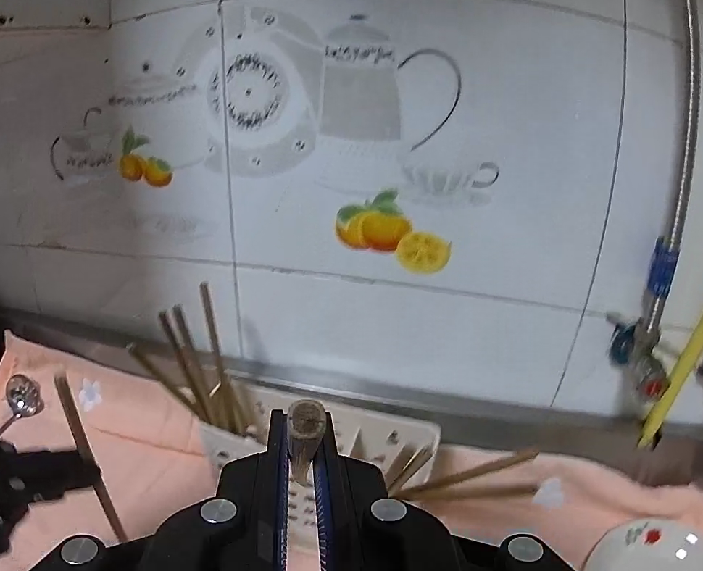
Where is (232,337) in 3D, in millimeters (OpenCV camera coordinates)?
(-125, 54, 456)

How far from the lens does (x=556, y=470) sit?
397 mm

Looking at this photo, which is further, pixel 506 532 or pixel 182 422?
pixel 182 422

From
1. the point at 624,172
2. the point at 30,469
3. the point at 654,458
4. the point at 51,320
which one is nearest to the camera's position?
the point at 30,469

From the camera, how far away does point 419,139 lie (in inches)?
13.22

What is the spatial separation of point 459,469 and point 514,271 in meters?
0.205

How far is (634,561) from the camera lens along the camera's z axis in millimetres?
329

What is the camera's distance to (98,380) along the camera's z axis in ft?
1.595

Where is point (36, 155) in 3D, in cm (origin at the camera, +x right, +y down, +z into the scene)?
(-36.0, -16.1, 41.0)

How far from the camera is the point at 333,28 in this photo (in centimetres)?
31.0

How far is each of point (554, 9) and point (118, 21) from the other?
0.380 m

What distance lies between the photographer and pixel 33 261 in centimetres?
48.1

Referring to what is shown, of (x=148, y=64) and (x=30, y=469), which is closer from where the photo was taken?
(x=30, y=469)

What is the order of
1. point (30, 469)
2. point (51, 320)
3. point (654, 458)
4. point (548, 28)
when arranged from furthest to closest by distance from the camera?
point (51, 320) > point (654, 458) > point (548, 28) > point (30, 469)

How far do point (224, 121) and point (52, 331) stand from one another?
37.2cm

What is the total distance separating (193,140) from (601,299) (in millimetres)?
392

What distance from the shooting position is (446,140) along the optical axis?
331 mm

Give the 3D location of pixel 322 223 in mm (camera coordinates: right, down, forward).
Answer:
(-25, -54, 384)

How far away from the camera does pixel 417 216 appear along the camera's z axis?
36.3 centimetres

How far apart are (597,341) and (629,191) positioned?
140 mm

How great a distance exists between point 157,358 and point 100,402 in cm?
12.3

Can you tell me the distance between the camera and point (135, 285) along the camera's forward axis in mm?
457

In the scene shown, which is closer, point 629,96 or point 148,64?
point 629,96
